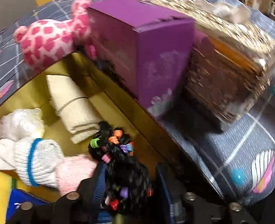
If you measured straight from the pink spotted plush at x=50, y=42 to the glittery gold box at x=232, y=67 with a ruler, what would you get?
225 mm

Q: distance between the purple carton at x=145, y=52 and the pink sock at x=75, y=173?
110 mm

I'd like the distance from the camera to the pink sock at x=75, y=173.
120 mm

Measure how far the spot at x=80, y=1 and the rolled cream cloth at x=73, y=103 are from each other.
173 mm

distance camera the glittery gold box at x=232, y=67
107 mm

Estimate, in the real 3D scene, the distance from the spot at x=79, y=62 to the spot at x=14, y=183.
189 mm

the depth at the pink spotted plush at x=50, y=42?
186 mm

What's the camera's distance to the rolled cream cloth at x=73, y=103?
168 mm

